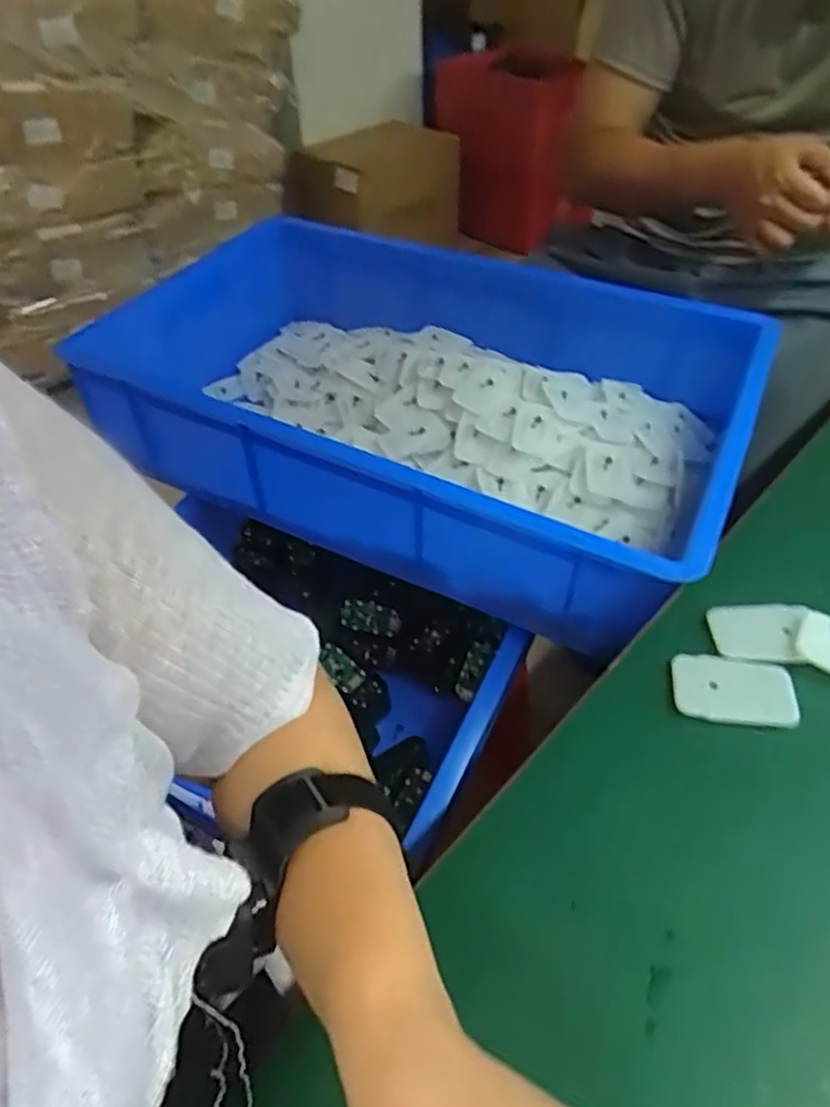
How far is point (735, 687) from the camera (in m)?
0.426
